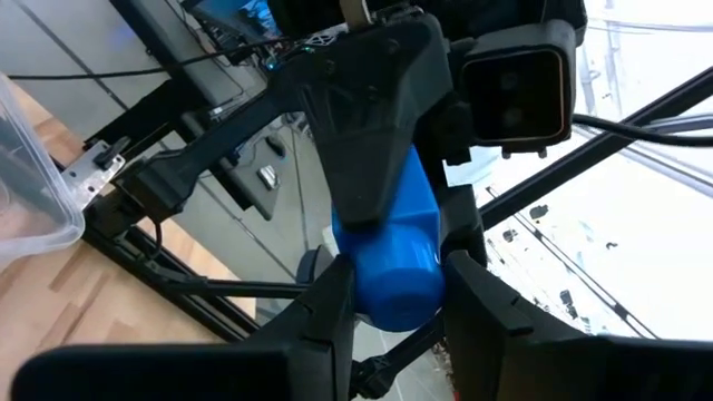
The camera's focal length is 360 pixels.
(1) does the camera sit more than 0.039 m from the point at 319,328
Solution: yes
(2) Distance of the point at 477,226 from the lens?
Solution: 0.175 m
(3) What's the length of the vector from the point at 477,226 to the point at 375,42?
Solution: 0.098 m
(4) Can you see whether the point at 375,42 or the point at 563,363 is farther from the camera?
Solution: the point at 375,42
(5) Less than 0.3 m from the camera: is that where the point at 245,311 is?
Solution: no
(6) What's farther from the viewpoint: the point at 308,108 or the point at 334,195?
Solution: the point at 308,108
(7) What's the 3D distance the point at 319,328 to the point at 245,311?
Solution: 0.717 m
